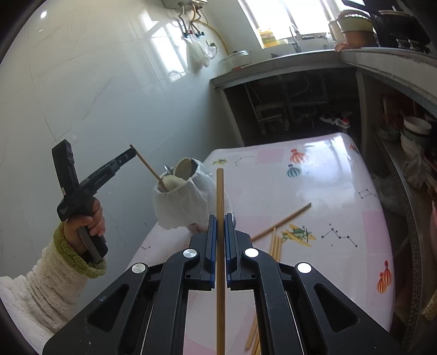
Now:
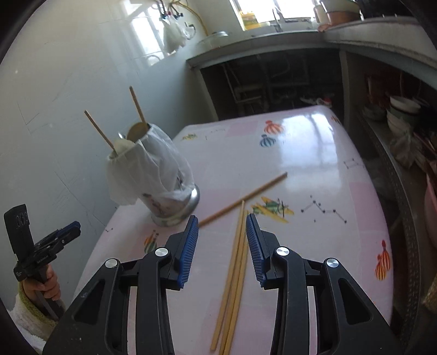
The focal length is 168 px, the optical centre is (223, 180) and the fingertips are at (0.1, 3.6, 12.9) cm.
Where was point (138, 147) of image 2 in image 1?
[189, 184]
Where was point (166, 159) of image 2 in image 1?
[211, 193]
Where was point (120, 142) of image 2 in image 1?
[169, 178]
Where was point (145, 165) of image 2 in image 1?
[195, 200]
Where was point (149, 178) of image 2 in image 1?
[199, 211]
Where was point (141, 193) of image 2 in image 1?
[190, 223]
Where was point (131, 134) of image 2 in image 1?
[179, 171]
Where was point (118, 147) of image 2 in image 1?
[167, 181]
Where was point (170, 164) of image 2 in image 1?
[214, 196]
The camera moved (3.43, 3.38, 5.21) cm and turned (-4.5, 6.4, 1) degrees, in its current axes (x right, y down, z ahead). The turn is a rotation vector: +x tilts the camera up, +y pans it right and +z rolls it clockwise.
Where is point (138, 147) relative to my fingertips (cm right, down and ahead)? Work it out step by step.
In image 1: (189, 184)
Lens distortion: too large to triangulate
Depth by eye: about 21.2 cm
Right of the camera: about -12.0 cm
Down from the camera: about -4.6 cm
From the fingertips = (right, down, depth) - fingertips = (-12.0, -4.6, 21.2) - (0.1, 3.6, 12.9) = (-12.1, -8.2, 8.3) cm
Between the fingers? no
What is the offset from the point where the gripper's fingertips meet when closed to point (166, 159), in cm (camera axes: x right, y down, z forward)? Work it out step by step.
In image 1: (211, 193)
Lens distortion: too large to triangulate
Depth by eye: about 24.4 cm
Right of the camera: about -8.7 cm
Down from the camera: about -3.1 cm
From the fingertips = (right, down, depth) - fingertips = (-8.7, -3.1, 24.4) - (0.1, 3.6, 12.9) = (-8.8, -6.7, 11.5) cm
Between the fingers? no
